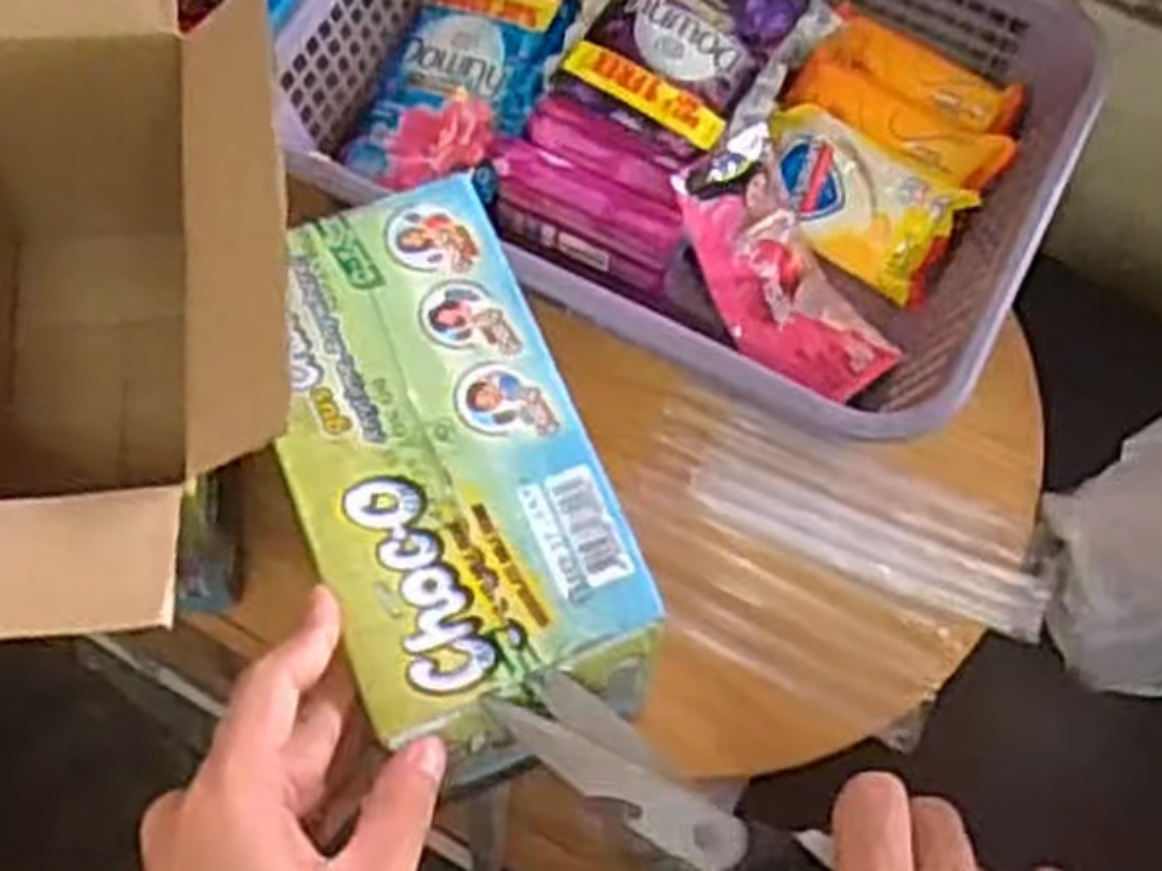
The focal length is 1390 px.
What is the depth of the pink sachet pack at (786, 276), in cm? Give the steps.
Edge pixels: (706, 157), (848, 402)
True size ≈ 13.5 cm
Apparent size = √((848 - 706)² + (402 - 157)²) = 283 px
Depth = focal length · true size / apparent size = 1390 · 13.5 / 283 = 66.3 cm
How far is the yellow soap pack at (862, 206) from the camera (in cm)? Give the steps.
Edge pixels: (770, 121), (952, 234)
True size ≈ 10.5 cm
Apparent size = √((952 - 770)² + (234 - 121)²) = 214 px
Depth = focal length · true size / apparent size = 1390 · 10.5 / 214 = 68.2 cm
